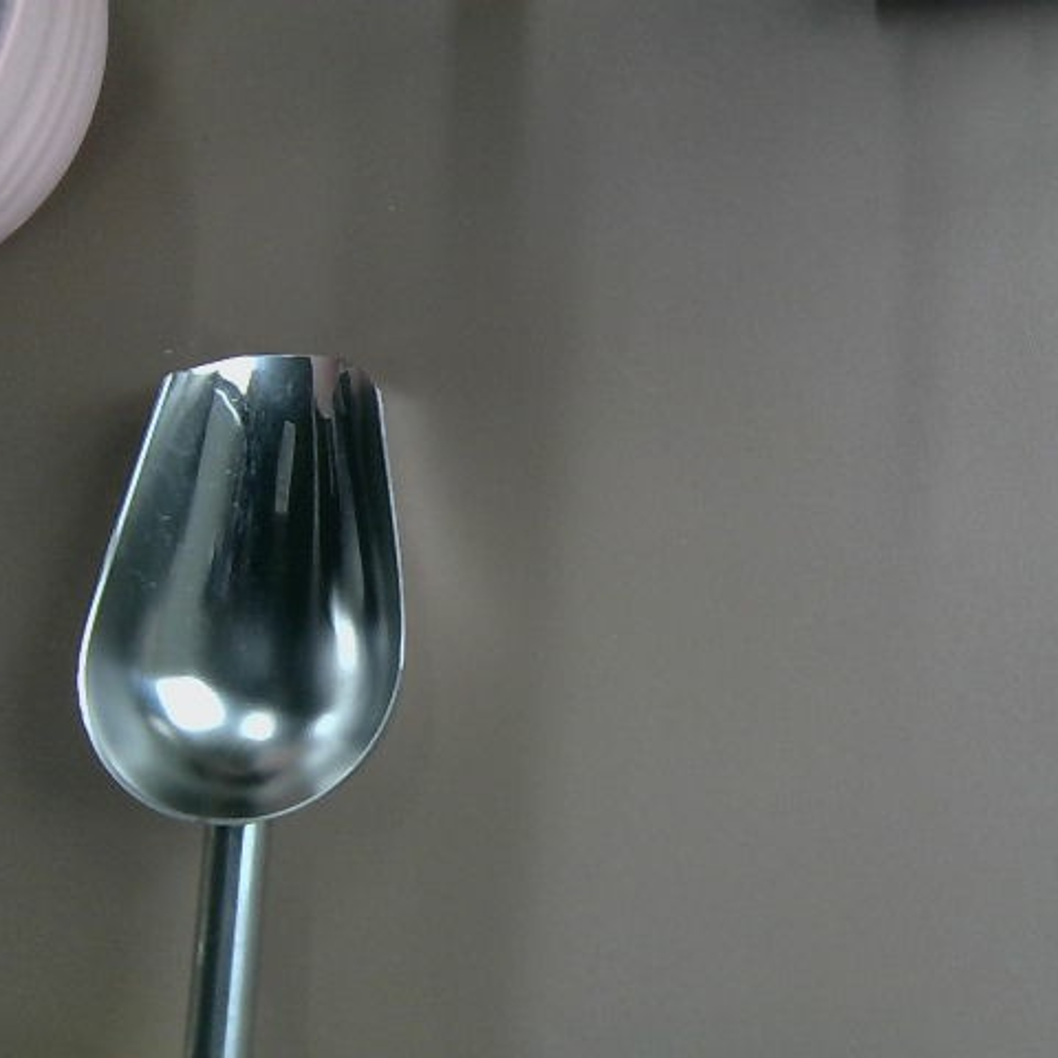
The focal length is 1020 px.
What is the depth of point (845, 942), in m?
0.34
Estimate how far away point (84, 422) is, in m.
0.34
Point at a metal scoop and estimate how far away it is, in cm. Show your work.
Pixel: (239, 596)
Edge pixels: (80, 706), (393, 706)
Apparent span = 393 - 80 = 313 px
Actual span: about 9.0 cm
Distance = focal length * actual span / apparent span = 1020 * 9.0 / 313 = 29.3 cm
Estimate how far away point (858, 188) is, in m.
0.34
